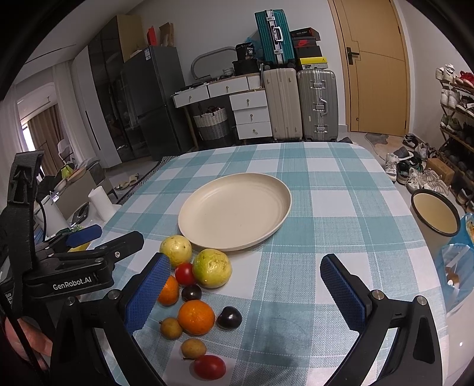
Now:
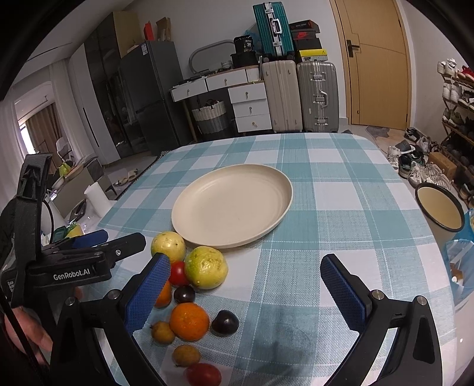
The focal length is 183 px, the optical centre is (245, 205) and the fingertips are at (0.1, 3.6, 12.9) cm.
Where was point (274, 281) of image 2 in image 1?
[274, 281]
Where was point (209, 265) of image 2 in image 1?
[215, 266]
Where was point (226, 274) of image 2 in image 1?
[230, 274]
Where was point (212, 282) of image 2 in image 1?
[218, 281]
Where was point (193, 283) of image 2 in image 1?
[200, 282]
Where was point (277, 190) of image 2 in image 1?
[276, 198]
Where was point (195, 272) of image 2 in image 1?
[202, 272]
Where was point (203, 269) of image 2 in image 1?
[210, 269]
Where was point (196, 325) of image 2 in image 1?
[203, 320]
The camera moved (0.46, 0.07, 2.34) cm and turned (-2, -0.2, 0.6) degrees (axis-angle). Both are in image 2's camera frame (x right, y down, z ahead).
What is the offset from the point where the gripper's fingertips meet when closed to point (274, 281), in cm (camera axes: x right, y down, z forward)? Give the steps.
In image 1: (274, 281)
Lens distortion: small
With the camera's turn undone = (274, 281) rotated by (2, 0.2, -0.6) degrees = (275, 273)
Shift in y = 273 − 281 = -8 px, too small to triangulate
Depth by eye ≈ 19.8 cm
Right of the camera ≈ 3.4 cm
Down from the camera ≈ 8.8 cm
Offset = (right, down, depth) − fingertips = (3.4, 8.8, 19.8) − (0.1, 3.6, 12.9) = (3.3, 5.2, 6.9) cm
Between the fingers? no
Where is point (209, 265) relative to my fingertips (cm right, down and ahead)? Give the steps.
In image 1: (215, 266)
Lens distortion: small
With the camera's turn undone = (215, 266) rotated by (2, 0.2, -0.6) degrees = (217, 259)
Shift in x = 217 − 209 = 8 px, too small to triangulate
Depth by eye ≈ 18.2 cm
Right of the camera ≈ -3.8 cm
Down from the camera ≈ 6.3 cm
Offset = (right, down, depth) − fingertips = (-3.8, 6.3, 18.2) − (0.1, 3.6, 12.9) = (-3.9, 2.7, 5.3) cm
Between the fingers? no
